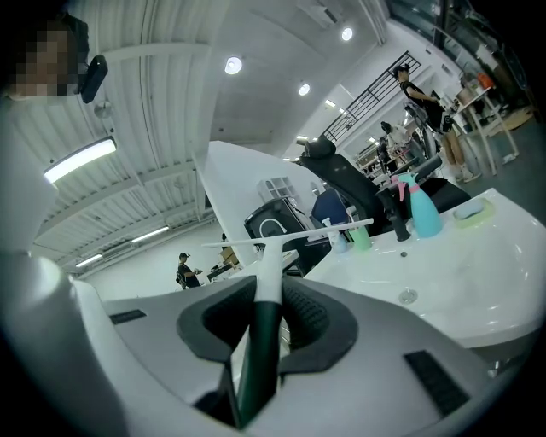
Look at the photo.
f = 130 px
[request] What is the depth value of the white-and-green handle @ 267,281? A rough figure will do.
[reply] 0.1 m
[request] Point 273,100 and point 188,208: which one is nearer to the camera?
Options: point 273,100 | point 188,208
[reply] point 188,208
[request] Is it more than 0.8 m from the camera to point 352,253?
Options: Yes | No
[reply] No
